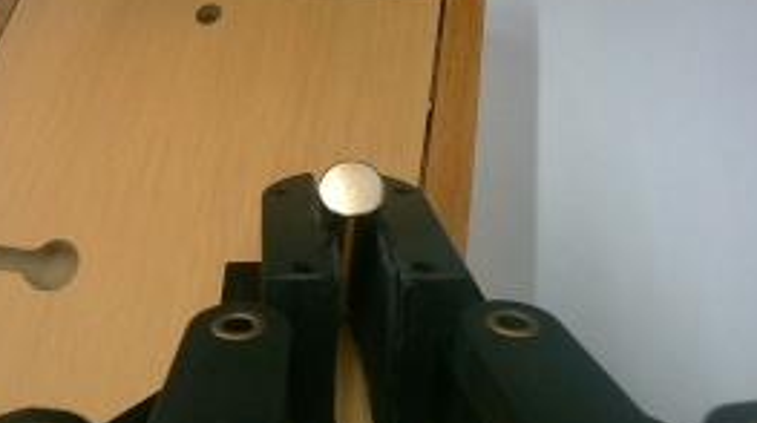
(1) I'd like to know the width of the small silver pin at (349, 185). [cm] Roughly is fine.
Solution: 1 cm
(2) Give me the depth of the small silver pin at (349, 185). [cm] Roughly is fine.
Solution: The depth is 10 cm.
